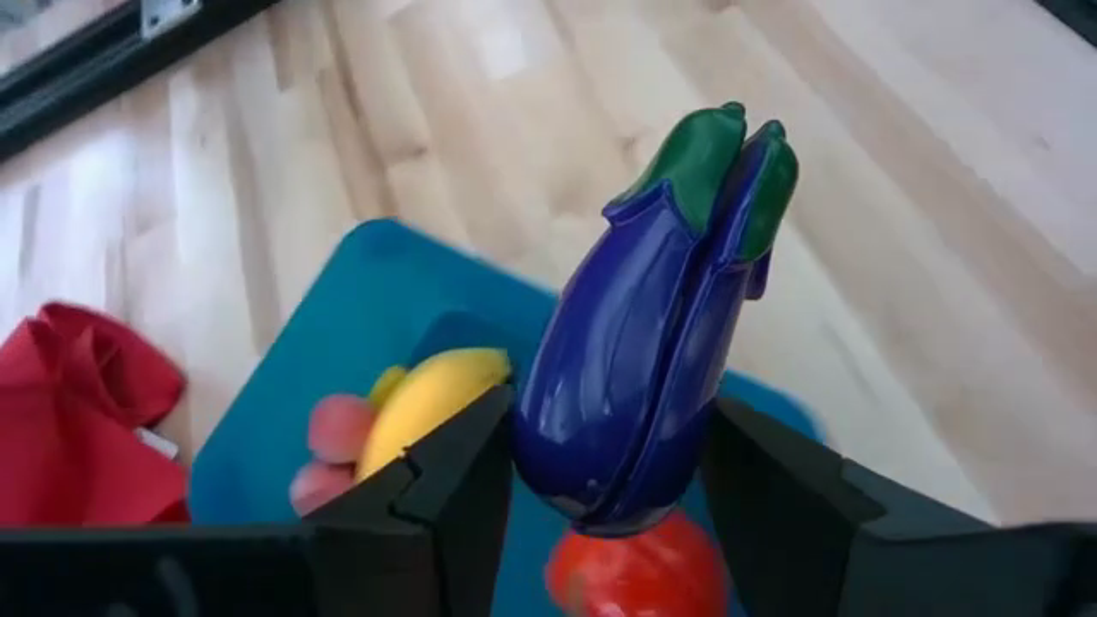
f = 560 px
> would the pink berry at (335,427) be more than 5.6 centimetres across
Nope
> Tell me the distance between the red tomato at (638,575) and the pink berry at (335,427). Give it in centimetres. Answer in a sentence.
From the red tomato at (638,575) to the pink berry at (335,427) it is 13.2 centimetres.
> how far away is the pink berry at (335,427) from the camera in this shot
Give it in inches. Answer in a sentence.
The depth of the pink berry at (335,427) is 8.9 inches.
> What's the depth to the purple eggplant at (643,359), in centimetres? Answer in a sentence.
Seen from the camera, the purple eggplant at (643,359) lies at a depth of 10.2 centimetres.
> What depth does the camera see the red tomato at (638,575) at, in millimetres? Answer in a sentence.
In this image, the depth of the red tomato at (638,575) is roughly 175 millimetres.
